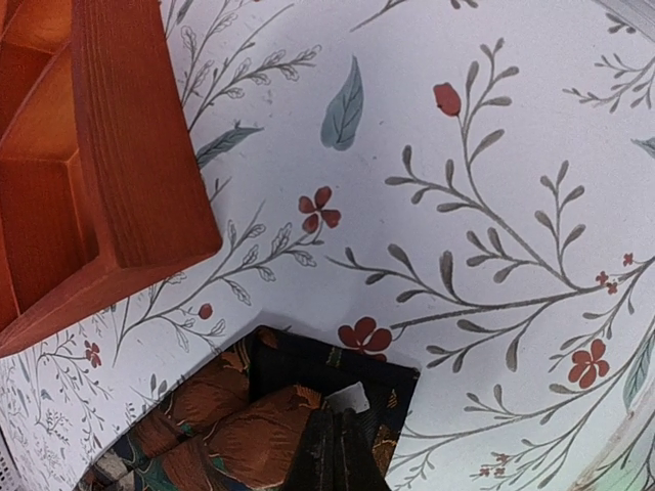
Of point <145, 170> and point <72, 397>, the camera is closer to point <145, 170>.
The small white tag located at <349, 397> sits 10.8 cm from the camera.
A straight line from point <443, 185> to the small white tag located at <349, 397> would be 7.4 cm long.
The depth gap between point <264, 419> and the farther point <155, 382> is 3.5 cm.
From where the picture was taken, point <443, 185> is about 9.9 cm away.
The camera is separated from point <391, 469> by 11.1 cm.
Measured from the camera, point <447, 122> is 9.7 cm away.
